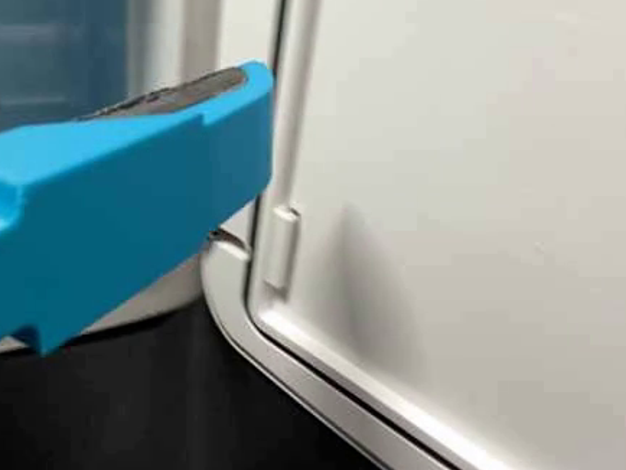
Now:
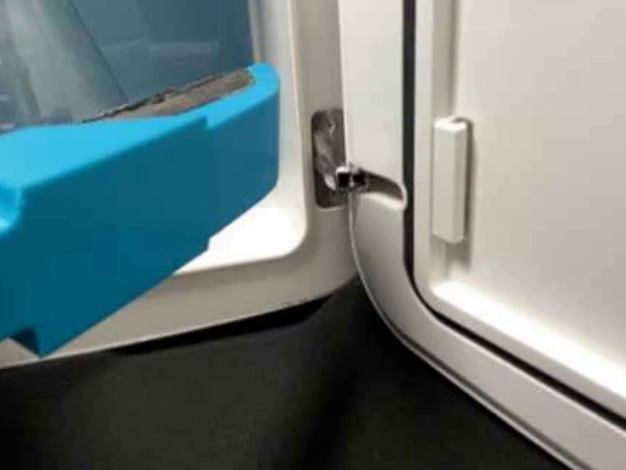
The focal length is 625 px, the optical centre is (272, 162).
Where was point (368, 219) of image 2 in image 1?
[217, 260]
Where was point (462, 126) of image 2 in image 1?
[292, 216]
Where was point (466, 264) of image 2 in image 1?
[285, 301]
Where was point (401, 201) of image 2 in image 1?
[245, 253]
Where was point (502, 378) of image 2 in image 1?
[301, 378]
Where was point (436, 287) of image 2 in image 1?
[262, 314]
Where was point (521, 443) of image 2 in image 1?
[309, 418]
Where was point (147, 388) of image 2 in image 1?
[36, 389]
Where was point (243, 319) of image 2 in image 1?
[110, 328]
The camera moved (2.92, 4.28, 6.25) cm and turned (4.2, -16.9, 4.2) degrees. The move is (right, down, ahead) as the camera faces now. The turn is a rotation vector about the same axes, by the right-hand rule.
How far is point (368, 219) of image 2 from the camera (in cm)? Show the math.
In image 1: (217, 260)
Lens distortion: small
Without the rotation = (217, 260) rotated by (-4.2, 16.9, -4.2) degrees = (413, 307)
Disparity in y = 307 − 219 = 88 px
Pixels from centre = 307 − 162 = 145 px
Depth = (focal length × move down − pixels from centre × move ahead) ÷ disparity = (625 × 4.28 − 145 × 6.25) ÷ 88 = (2675 − 906.25) ÷ 88 = 1768.75 ÷ 88 = 20.1 cm
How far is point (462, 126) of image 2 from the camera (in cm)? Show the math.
In image 1: (292, 216)
Lens distortion: small
Without the rotation = (292, 216) rotated by (-4.2, 16.9, -4.2) degrees = (491, 258)
Disparity in y = 258 − 126 = 132 px
Pixels from centre = 258 − 162 = 96 px
Depth = (focal length × move down − pixels from centre × move ahead) ÷ disparity = (625 × 4.28 − 96 × 6.25) ÷ 132 = (2675 − 600) ÷ 132 = 2075 ÷ 132 = 15.7 cm
